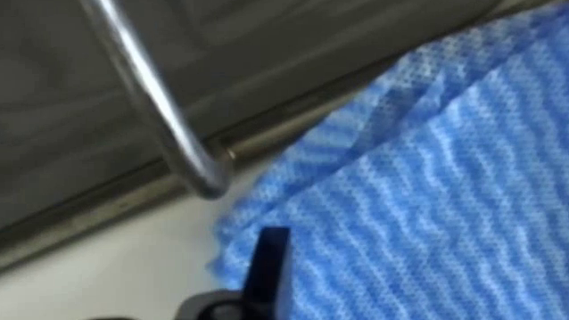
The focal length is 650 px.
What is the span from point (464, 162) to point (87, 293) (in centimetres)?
10.3

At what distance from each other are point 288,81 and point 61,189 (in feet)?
0.205

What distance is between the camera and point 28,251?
0.555ft

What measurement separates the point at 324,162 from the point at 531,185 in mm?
54

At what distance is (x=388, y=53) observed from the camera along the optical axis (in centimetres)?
16.0

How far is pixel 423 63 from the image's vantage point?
150 millimetres

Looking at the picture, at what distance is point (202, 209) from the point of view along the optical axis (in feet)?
0.550

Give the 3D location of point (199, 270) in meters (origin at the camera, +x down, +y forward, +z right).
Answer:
(0.029, 0.174, -0.022)

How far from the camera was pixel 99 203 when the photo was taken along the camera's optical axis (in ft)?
0.547

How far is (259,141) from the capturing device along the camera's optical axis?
0.527ft

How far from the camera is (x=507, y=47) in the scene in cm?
14.9

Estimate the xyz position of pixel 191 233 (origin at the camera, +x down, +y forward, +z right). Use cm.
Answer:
(1.9, 17.0, -2.4)

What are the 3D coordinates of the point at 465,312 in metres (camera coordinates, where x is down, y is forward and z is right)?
(0.042, 0.177, 0.050)

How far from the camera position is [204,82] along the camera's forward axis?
0.528 feet

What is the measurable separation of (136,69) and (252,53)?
0.042m

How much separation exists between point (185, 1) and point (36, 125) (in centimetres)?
4.7

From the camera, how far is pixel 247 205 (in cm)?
15.8
